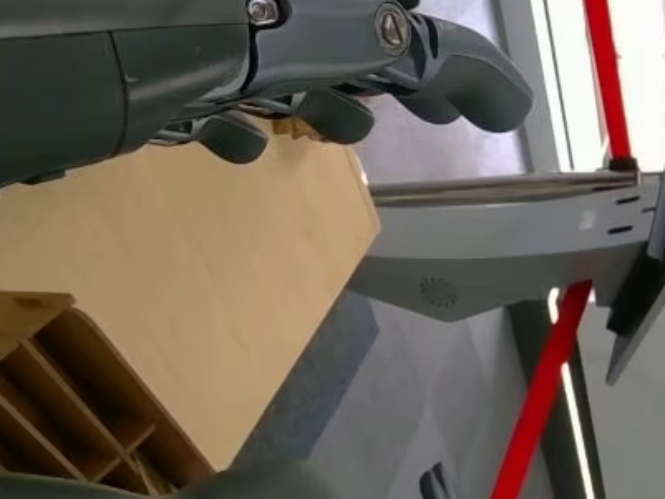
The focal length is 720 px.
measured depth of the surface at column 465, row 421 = 262 centimeters.
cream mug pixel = No cream mug visible.
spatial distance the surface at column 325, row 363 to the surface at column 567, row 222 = 76 centimeters.
